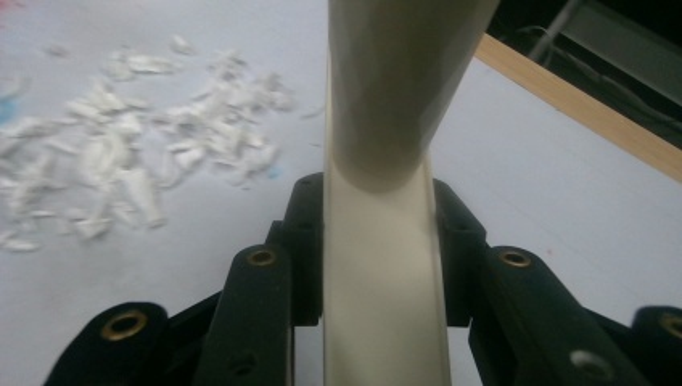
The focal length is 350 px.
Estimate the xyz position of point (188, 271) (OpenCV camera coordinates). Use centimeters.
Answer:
(-8.7, 4.5, 20.1)

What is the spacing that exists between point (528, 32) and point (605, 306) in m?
1.558

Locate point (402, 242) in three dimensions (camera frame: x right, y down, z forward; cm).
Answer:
(1.5, 1.2, 8.4)

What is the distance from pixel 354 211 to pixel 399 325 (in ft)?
0.095

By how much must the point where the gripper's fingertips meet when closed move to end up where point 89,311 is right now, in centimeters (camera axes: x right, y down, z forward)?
(-14.0, 5.5, 6.8)

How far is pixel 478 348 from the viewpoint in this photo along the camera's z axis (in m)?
0.073

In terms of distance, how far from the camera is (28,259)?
0.188m

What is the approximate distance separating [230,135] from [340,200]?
19.4 centimetres

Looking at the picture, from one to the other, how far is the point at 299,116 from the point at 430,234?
0.219 meters

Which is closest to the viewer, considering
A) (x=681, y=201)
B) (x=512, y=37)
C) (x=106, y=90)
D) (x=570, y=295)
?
(x=570, y=295)

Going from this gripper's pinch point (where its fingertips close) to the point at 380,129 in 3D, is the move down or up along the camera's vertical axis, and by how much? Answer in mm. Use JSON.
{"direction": "up", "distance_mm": 21}

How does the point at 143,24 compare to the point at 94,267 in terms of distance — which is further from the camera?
the point at 143,24

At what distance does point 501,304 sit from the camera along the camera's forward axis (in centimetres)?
6.2

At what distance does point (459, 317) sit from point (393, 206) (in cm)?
3.0

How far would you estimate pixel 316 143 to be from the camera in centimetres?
27.1

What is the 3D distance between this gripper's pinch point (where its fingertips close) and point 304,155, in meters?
0.159

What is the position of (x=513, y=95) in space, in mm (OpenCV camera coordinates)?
(175, -98, 352)

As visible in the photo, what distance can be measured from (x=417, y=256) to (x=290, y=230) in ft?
0.099

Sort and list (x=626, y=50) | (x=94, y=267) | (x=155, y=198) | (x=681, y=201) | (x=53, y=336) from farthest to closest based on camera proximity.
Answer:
(x=626, y=50), (x=681, y=201), (x=155, y=198), (x=94, y=267), (x=53, y=336)

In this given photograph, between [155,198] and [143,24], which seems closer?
[155,198]

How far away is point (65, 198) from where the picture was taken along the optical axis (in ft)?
0.689

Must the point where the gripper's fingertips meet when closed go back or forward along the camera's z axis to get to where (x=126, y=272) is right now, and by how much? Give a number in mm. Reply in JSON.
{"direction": "forward", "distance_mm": 82}

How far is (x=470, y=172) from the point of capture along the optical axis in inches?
11.18

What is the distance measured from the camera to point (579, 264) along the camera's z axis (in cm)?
25.3

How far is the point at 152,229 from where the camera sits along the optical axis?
0.689 ft

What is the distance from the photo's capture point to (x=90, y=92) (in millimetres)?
260

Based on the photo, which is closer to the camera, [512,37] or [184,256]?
[184,256]
